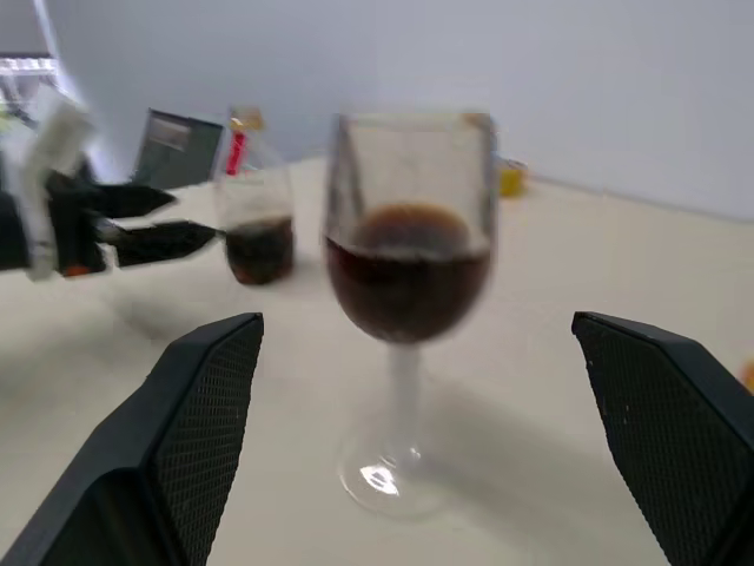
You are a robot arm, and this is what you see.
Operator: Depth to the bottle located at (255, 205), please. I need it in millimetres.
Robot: 396 mm.
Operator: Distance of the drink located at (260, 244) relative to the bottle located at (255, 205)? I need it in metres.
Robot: 0.035 m.
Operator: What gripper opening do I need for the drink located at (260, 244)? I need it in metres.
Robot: 0.061 m.
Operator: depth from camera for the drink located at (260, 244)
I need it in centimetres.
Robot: 41.1 cm.
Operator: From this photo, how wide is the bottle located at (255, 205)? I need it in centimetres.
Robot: 6.6 cm.
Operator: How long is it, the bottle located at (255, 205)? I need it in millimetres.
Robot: 152 mm.
